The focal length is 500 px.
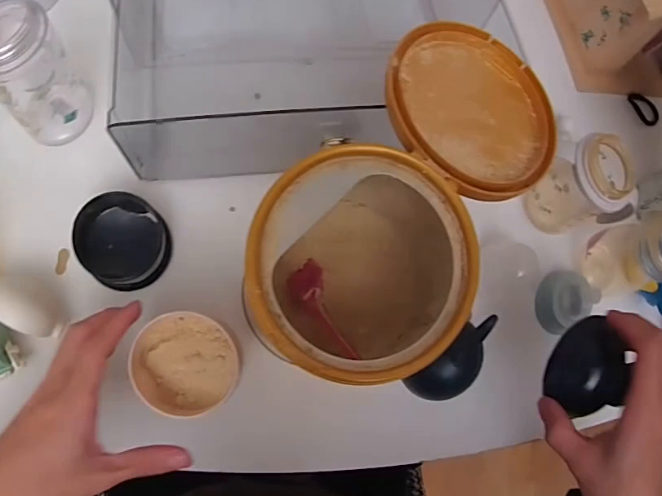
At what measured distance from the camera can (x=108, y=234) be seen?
37.1 cm

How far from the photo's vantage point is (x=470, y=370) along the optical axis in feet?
1.318

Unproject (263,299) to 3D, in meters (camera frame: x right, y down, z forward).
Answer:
(-0.033, 0.026, 0.249)

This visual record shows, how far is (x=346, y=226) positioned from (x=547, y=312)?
21.7cm

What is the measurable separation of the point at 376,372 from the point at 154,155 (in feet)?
0.889

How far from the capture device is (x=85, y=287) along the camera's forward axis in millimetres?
376

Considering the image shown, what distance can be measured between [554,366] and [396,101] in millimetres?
207

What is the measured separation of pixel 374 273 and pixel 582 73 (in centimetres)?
36.0

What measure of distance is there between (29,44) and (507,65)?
34.3 centimetres

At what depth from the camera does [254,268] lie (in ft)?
0.821

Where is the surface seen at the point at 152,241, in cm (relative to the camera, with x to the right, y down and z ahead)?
(-14.3, -0.3, 38.4)

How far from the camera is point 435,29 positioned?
323 millimetres

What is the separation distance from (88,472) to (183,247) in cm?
20.3

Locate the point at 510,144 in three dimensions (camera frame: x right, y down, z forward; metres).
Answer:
(0.125, -0.064, 0.321)

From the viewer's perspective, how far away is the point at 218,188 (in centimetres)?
40.9

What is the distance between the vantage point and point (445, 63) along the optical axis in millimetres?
326

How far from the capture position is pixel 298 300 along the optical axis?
35.6cm

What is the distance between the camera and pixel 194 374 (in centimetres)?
31.5
